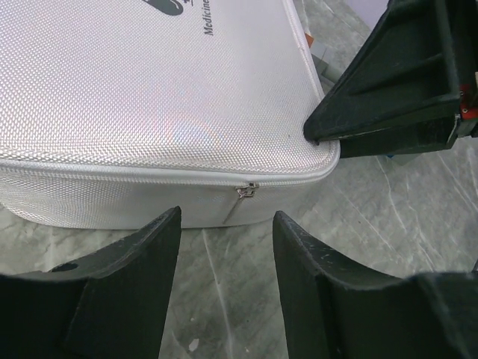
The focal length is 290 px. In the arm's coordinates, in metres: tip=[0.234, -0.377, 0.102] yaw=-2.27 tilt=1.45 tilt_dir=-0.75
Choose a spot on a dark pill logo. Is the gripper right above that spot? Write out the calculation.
Dark pill logo: pixel (169, 10)
Going straight down, the gripper lands at: (188, 260)
Offset right in the picture ≈ -0.050 m
Offset up in the picture ≈ 0.133 m
Picture right, in the arm's axes = (cos(yaw), sin(yaw)) = (cos(-2.27), sin(-2.27)) = (-0.644, -0.765)
Picture up, in the arm's axes = (-sin(yaw), cos(yaw)) = (0.765, -0.644)
Move = offset right × picture right + offset up × picture up = -0.050 × (-0.644, -0.765) + 0.133 × (0.765, -0.644) = (0.134, -0.047) m
New position = tip + move = (0.234, -0.377) + (0.134, -0.047) = (0.368, -0.424) m
Distance to move = √(0.134² + (-0.047)²) = 0.142 m
Lined up (within 0.02 m)? 0.142 ≥ 0.02, so no
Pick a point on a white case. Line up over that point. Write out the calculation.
White case: pixel (140, 111)
Going straight down, the gripper lands at: (188, 260)
Offset right in the picture ≈ -0.052 m
Offset up in the picture ≈ 0.044 m
Picture right, in the arm's axes = (cos(yaw), sin(yaw)) = (cos(-2.27), sin(-2.27)) = (-0.644, -0.765)
Picture up, in the arm's axes = (-sin(yaw), cos(yaw)) = (0.765, -0.644)
Move = offset right × picture right + offset up × picture up = -0.052 × (-0.644, -0.765) + 0.044 × (0.765, -0.644) = (0.067, 0.011) m
New position = tip + move = (0.234, -0.377) + (0.067, 0.011) = (0.301, -0.366) m
Distance to move = √(0.067² + 0.011²) = 0.068 m
Lined up before moving (within 0.02 m)? 0.068 ≥ 0.02, so no
